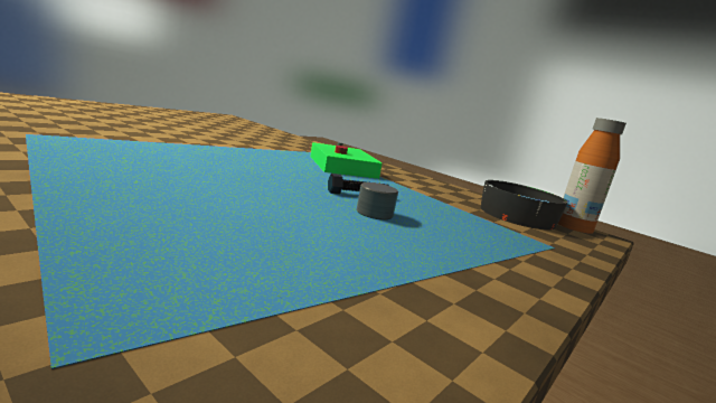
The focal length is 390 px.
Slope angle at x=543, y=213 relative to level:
84°
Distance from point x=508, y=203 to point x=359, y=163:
0.19 metres
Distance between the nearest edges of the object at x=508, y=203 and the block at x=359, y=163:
0.13 metres
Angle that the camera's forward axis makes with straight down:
75°
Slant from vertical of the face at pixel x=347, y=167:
0°
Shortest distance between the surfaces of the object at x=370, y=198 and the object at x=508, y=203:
0.14 metres
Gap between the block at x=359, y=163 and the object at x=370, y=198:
0.14 metres
